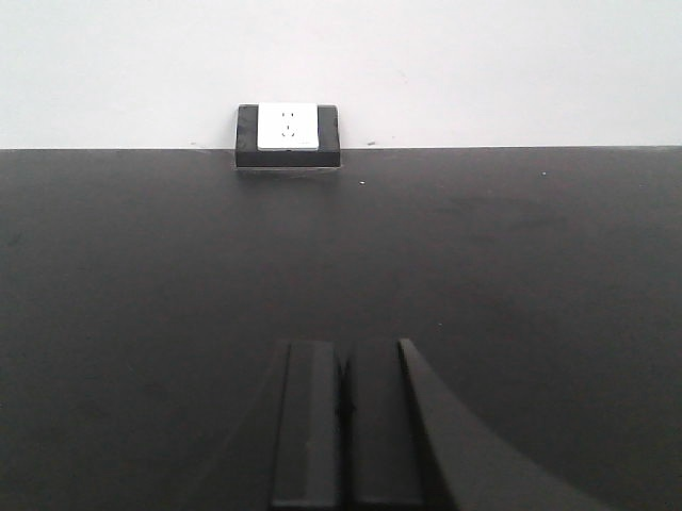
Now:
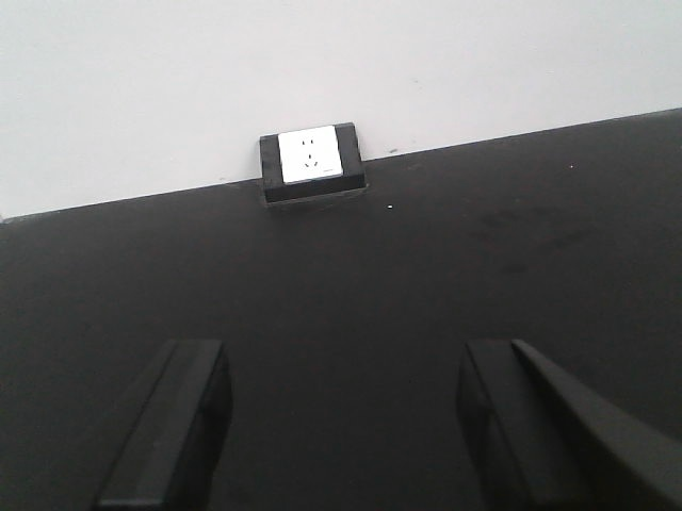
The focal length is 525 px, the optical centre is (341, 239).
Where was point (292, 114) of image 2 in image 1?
[276, 87]
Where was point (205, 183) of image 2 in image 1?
[175, 145]
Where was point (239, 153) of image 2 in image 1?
[214, 119]
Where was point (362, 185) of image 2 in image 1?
[337, 164]
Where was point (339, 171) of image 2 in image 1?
[315, 146]
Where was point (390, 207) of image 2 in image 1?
[362, 182]
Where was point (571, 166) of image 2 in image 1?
[544, 174]
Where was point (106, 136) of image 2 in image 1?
[80, 77]
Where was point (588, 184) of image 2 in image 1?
[560, 188]
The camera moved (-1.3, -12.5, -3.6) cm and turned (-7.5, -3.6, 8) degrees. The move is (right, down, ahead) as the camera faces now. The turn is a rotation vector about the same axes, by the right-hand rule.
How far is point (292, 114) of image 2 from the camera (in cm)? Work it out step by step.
Match in image 1: (276, 87)
Lens distortion: small
With the camera's turn undone = (276, 87) rotated by (7.5, 3.6, -8) degrees = (281, 20)
Parallax in y = 20 − 114 = -94 px
Pixels from centre = 20 − 239 = -219 px
Depth = (focal length × move down − pixels from centre × move ahead) ÷ parallax = (525 × (-12.5) − (-219) × (-3.6)) ÷ (-94) = (-6562.5 − 788.4) ÷ (-94) = -7350.9 ÷ (-94) = 78.2 cm
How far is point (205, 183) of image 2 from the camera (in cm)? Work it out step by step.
Match in image 1: (175, 145)
Lens distortion: small
With the camera's turn undone = (175, 145) rotated by (7.5, 3.6, -8) degrees = (190, 97)
Parallax in y = 97 − 183 = -86 px
Pixels from centre = 97 − 239 = -142 px
Depth = (focal length × move down − pixels from centre × move ahead) ÷ parallax = (525 × (-12.5) − (-142) × (-3.6)) ÷ (-86) = (-6562.5 − 511.2) ÷ (-86) = -7073.7 ÷ (-86) = 82.3 cm
